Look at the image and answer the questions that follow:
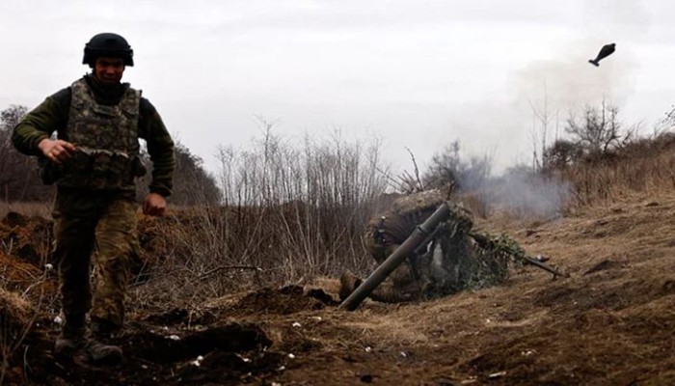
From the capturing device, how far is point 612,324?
14.9ft

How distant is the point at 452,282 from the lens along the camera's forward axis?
7441 mm

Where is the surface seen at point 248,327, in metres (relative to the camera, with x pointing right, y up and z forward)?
(-0.57, -0.85, 5.16)

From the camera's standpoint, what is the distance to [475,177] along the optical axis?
52.2 ft

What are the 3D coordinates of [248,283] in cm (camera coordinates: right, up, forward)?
(-103, -104, 938)

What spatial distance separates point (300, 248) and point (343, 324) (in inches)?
197

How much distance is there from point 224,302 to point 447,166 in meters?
9.05

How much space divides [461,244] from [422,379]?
338cm

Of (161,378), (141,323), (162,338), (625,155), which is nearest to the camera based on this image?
(161,378)

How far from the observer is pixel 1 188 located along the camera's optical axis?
35906mm

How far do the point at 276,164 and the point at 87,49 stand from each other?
7603mm

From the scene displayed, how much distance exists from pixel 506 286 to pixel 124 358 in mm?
3798

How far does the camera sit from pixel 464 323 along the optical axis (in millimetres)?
5855

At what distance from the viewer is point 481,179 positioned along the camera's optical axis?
15969 millimetres

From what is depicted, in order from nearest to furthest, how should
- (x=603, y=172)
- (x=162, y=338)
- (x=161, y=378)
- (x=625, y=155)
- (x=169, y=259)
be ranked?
(x=161, y=378), (x=162, y=338), (x=169, y=259), (x=603, y=172), (x=625, y=155)

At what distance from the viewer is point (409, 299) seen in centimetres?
745

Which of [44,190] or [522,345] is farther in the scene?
[44,190]

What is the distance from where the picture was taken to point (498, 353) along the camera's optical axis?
4.39m

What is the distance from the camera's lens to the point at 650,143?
1839 centimetres

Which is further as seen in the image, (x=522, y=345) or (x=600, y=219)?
(x=600, y=219)

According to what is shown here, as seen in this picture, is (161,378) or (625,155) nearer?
(161,378)

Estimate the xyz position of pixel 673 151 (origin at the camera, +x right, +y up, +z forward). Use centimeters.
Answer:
(675, 82, 1634)

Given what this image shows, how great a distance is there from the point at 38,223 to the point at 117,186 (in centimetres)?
1044
